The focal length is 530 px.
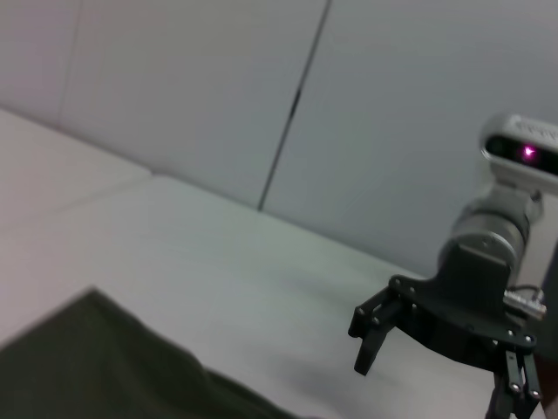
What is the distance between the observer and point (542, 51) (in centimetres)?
71.2

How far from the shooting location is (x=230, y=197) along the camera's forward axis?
2.839ft

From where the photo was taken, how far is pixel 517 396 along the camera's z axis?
312mm

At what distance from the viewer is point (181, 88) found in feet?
2.742

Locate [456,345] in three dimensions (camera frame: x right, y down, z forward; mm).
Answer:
(120, 87, 350)

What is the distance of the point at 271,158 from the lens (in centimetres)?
83.4

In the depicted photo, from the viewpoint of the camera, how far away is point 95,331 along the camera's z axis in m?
0.435

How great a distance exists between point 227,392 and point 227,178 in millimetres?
486

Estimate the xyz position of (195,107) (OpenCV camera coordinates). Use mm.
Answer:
(-122, -165, 838)

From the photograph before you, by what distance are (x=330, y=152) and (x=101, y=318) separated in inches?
18.21

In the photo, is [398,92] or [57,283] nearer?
[57,283]

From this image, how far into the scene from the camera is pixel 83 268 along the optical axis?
528mm

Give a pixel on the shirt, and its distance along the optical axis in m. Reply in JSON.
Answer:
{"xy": [88, 362], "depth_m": 0.399}

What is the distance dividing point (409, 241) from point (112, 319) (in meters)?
0.505

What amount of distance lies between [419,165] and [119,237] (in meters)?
0.441

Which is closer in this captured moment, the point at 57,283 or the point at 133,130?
the point at 57,283

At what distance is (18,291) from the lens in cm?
46.1
